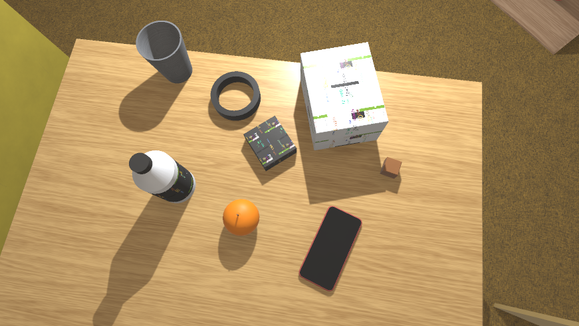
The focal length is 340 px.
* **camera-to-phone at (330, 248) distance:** 613 mm
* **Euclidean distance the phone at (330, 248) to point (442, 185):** 244 mm
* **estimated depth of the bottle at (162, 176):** 532 mm
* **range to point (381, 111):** 587 mm
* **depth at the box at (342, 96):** 597 mm
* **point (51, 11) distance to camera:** 1634 mm
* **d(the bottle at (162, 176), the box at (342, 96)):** 330 mm
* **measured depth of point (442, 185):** 645 mm
